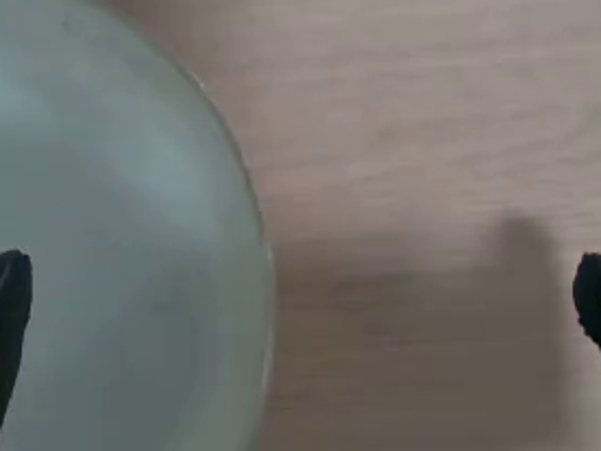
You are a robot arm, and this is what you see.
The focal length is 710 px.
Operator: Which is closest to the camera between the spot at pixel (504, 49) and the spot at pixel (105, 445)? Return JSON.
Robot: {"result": "spot at pixel (105, 445)"}
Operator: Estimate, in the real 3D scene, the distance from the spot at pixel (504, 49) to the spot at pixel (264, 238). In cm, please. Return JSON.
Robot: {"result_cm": 7.4}
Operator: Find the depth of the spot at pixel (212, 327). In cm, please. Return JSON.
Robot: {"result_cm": 15.3}
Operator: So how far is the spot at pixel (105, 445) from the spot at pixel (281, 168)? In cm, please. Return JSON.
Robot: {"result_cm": 7.3}
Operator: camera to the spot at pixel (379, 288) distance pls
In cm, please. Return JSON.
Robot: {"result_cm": 15.4}
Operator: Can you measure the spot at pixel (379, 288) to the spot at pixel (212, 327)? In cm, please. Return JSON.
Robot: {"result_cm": 3.7}
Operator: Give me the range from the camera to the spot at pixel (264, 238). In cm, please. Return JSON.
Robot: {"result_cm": 15.8}
